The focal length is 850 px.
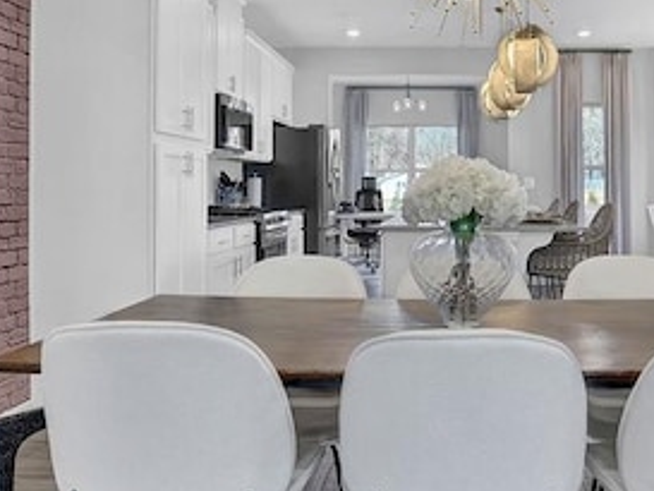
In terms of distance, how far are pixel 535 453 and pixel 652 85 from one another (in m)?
8.56

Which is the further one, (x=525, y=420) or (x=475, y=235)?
(x=475, y=235)

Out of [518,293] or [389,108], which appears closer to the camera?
[518,293]

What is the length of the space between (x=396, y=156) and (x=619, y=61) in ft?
10.4

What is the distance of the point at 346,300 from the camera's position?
2633 mm

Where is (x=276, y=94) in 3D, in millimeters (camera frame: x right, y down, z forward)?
(-463, -1457, 8239)

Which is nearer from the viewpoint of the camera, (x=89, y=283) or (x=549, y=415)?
(x=549, y=415)

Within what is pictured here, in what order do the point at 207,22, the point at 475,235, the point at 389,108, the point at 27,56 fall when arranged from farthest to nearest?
the point at 389,108, the point at 207,22, the point at 27,56, the point at 475,235

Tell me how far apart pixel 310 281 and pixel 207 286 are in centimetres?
216

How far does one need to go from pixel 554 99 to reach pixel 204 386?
8.34 m

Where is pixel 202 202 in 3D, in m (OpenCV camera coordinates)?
(-0.68, -0.25, 4.90)

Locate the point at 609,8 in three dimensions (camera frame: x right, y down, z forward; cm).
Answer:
(246, -206, 703)

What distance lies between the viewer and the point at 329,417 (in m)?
2.34

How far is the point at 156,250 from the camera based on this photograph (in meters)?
4.20

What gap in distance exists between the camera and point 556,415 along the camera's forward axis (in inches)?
59.1

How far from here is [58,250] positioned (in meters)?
4.22

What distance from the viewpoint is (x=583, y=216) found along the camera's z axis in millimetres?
9248

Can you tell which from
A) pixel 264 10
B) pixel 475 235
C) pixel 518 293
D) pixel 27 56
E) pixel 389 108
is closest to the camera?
pixel 475 235

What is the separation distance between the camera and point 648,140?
30.1 feet

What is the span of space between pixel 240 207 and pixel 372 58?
3.29 meters

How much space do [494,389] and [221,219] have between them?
4236mm

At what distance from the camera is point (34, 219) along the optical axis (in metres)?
4.23

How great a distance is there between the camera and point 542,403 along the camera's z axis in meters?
1.49
